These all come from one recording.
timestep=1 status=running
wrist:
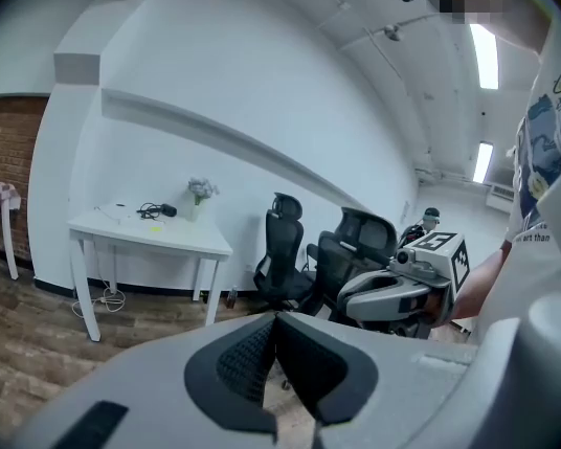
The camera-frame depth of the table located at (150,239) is 60.1 cm.
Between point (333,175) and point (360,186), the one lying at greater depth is point (360,186).
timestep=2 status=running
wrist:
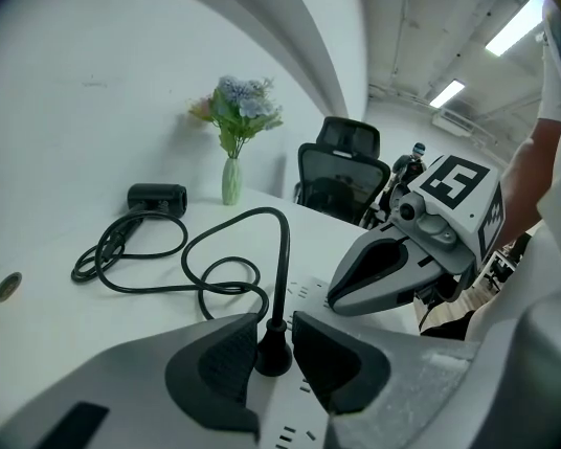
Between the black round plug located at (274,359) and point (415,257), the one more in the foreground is the black round plug located at (274,359).
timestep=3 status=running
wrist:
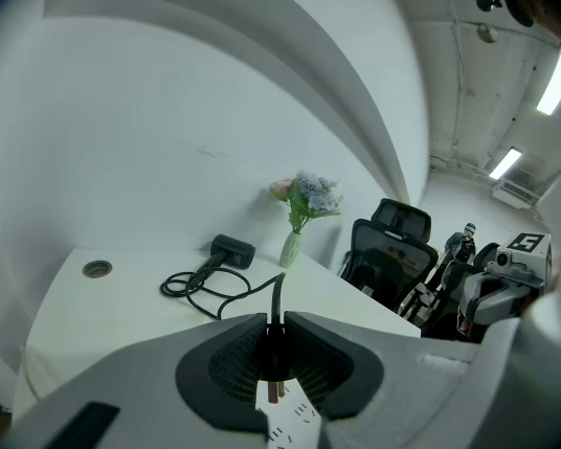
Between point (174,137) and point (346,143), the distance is 80.3 cm.
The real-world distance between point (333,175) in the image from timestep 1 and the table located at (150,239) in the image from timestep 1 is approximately 175.0 cm.
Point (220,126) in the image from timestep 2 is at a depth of 35.3 cm.
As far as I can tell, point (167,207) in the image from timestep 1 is 100.9 cm from the camera.
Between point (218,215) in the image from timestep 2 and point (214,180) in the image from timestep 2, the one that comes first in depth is point (218,215) in the image from timestep 2.
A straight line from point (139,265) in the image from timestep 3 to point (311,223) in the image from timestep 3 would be 72.0 cm long.
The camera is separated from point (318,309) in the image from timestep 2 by 15.3 cm.
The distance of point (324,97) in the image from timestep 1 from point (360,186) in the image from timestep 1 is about 123.2 cm.
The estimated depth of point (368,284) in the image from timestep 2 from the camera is 12.7 cm.
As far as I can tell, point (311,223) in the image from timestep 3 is 80.8 cm from the camera.
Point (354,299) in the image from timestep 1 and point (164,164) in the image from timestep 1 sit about 139.3 cm from each other.
